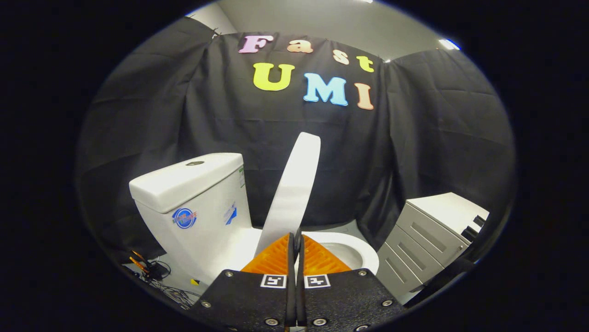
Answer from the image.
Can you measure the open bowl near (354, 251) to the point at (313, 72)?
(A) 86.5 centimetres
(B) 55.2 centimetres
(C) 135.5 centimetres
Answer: C
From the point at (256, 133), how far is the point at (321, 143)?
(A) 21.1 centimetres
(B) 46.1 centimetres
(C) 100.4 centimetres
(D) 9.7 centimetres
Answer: B
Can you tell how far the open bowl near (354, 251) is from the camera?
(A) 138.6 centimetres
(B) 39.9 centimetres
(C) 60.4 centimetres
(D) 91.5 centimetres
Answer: B
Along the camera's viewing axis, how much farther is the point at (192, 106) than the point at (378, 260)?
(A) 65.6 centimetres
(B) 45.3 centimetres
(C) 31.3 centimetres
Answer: B
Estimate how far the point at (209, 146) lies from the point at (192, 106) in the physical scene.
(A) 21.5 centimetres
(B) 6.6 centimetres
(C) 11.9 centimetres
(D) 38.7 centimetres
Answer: D
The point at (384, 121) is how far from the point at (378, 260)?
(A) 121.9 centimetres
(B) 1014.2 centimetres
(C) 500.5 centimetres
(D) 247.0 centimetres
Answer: A
